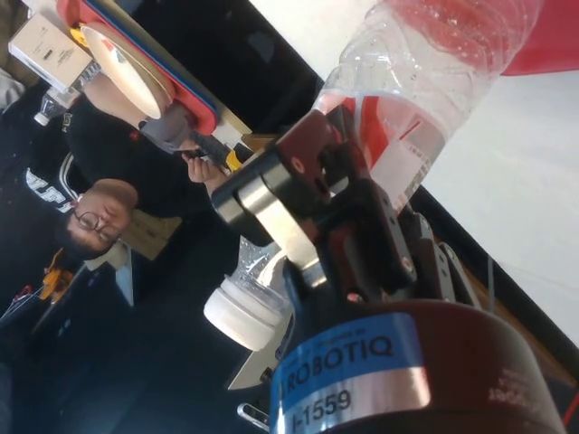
How far back from the lens is the spot at x=497, y=131 in m?
Answer: 0.45
is the spot at x=198, y=140 further away than 3 metres from cam
True or false?
Answer: false
Work out how far the spot at x=198, y=140 is from the spot at x=128, y=415. Use m.
Answer: 1.74
What's the camera depth reading for the spot at x=186, y=372 in m?
Answer: 2.55
how far between the spot at x=8, y=293 and the spot at x=186, y=372
Use m.
Answer: 2.83
Compute the depth of the spot at x=8, y=293 in camera coordinates. Use m.
Answer: 4.66
